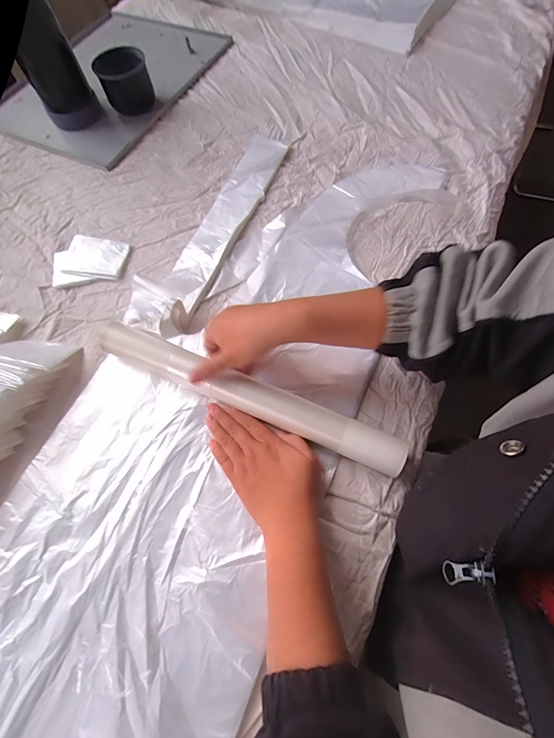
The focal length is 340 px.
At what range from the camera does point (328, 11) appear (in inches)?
27.46

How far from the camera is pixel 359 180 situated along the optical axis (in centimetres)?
52.0

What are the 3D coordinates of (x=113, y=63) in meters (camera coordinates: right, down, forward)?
(-0.289, -0.539, 0.592)

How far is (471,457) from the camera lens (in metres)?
0.185

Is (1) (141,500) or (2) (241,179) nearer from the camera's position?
(1) (141,500)

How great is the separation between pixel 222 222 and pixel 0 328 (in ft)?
1.092

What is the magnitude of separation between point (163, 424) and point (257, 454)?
0.121 meters

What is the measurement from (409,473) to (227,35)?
92.3 centimetres

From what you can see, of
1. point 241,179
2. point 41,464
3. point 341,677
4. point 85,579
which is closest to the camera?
point 341,677

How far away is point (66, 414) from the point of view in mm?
396

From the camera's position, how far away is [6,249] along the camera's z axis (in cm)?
51.1

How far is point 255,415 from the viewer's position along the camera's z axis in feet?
1.208

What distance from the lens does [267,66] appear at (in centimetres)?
65.8

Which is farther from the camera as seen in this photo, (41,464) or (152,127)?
(152,127)

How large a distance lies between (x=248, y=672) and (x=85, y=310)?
17.83 inches

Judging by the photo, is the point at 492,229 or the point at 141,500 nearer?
the point at 141,500

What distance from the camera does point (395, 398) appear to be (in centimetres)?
38.9

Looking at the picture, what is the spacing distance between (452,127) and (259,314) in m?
0.511

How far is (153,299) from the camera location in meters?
0.406

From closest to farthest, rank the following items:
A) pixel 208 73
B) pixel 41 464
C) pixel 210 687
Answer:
1. pixel 210 687
2. pixel 41 464
3. pixel 208 73

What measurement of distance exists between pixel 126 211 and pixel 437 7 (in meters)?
0.786

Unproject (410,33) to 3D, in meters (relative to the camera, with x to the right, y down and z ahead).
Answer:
(0.250, -0.629, 0.628)

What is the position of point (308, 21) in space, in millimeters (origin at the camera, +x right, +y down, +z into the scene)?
(66, -722, 697)
